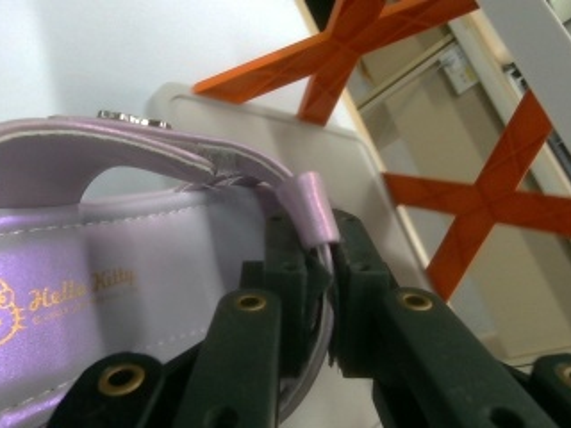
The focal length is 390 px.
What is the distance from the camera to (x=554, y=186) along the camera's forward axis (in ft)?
4.40

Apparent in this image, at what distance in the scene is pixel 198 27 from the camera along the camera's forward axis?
0.30m

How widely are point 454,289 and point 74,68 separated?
1.131 feet

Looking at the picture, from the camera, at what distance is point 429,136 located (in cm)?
158.0

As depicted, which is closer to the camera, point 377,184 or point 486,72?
point 377,184

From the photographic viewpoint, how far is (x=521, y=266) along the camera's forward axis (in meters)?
1.53

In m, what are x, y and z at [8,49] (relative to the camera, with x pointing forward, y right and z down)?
(0.180, -0.133, -0.079)

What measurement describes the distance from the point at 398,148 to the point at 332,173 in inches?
56.32

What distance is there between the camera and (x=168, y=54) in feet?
0.86

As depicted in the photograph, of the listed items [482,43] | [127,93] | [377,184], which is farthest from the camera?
[482,43]

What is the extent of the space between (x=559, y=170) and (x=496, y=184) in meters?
1.26

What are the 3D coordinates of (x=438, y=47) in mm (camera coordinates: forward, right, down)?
(1522, 593, -650)

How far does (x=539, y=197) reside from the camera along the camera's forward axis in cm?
31.2

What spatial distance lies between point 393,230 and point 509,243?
4.639ft

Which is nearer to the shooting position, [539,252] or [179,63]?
[179,63]

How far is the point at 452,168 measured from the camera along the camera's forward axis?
1532mm

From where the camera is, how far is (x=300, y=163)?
0.30 metres
